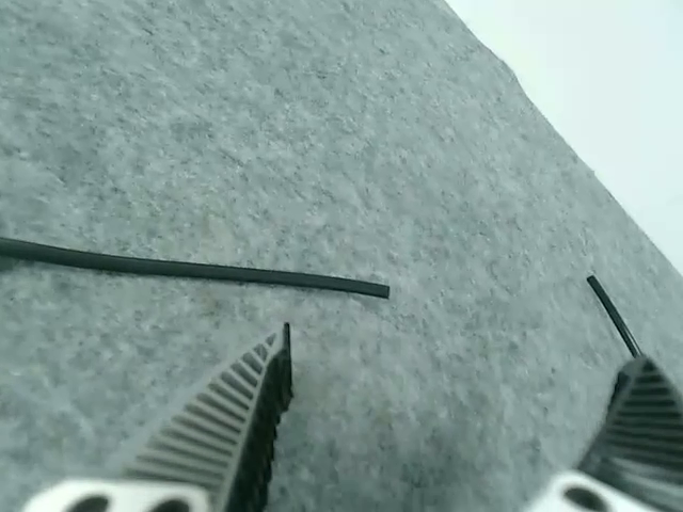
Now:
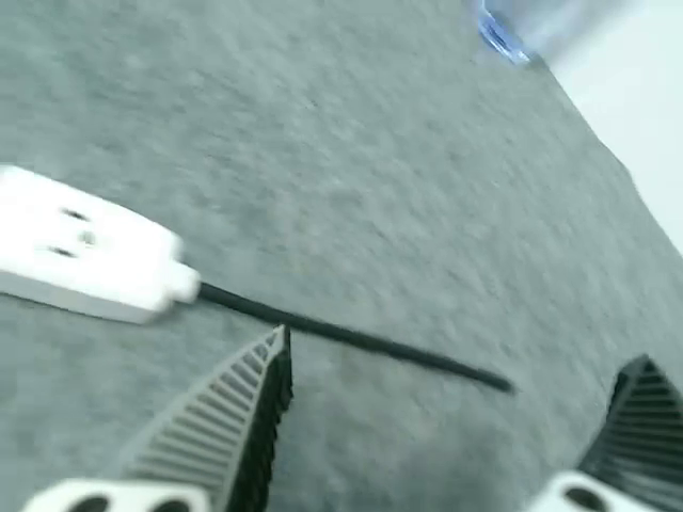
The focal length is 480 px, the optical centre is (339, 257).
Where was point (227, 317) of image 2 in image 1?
[57, 275]
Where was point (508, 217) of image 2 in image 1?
[384, 128]
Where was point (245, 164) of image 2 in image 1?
[60, 104]
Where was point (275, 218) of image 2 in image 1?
[104, 158]
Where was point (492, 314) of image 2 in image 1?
[372, 227]
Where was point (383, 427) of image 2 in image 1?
hidden
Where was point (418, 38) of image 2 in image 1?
out of view
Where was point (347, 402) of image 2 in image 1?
[213, 338]
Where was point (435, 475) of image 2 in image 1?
[321, 392]
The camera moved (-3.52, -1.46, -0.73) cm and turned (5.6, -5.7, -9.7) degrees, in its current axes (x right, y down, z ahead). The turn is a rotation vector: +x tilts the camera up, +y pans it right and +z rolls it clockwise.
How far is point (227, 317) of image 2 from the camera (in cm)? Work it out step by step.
In image 1: (57, 275)
Lens distortion: small
Without the rotation = (57, 275) rotated by (-5.6, 5.7, 9.7) degrees = (114, 278)
Shift in x = 114 - 227 = -113 px
Pixels from centre = 114 - 339 = -225 px
Depth = (focal length * move right - pixels from centre * move ahead) / shift = (480 * (-3.52) - (-225) * (-0.73)) / (-113) = (-1689.6 - 164.25) / (-113) = -1853.85 / (-113) = 16.4 cm
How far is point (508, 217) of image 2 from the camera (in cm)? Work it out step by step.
In image 1: (384, 128)
Lens distortion: small
Without the rotation = (384, 128) rotated by (-5.6, 5.7, 9.7) degrees = (448, 189)
Shift in x = 448 - 508 = -60 px
Pixels from centre = 448 - 339 = 109 px
Depth = (focal length * move right - pixels from centre * move ahead) / shift = (480 * (-3.52) - 109 * (-0.73)) / (-60) = (-1689.6 - (-79.57)) / (-60) = -1610.03 / (-60) = 26.8 cm
